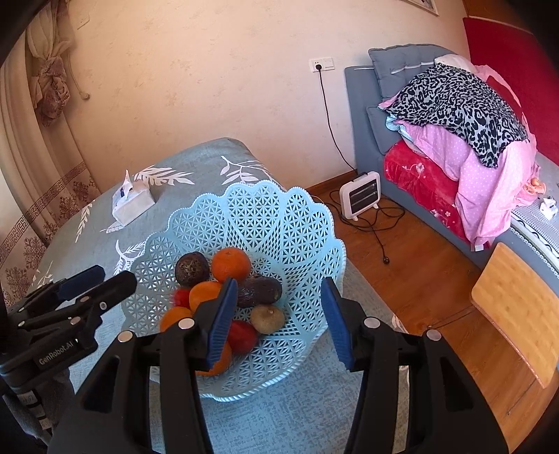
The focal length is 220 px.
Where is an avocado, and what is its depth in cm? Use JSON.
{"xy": [259, 289], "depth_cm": 16.3}
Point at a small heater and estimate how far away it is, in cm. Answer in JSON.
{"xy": [360, 194], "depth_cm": 122.0}
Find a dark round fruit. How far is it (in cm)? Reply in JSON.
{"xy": [191, 268], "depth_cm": 21.2}
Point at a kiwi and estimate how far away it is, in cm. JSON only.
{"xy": [266, 317], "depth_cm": 15.6}
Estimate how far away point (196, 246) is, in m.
0.245
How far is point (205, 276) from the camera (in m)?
0.219
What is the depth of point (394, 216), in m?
1.219
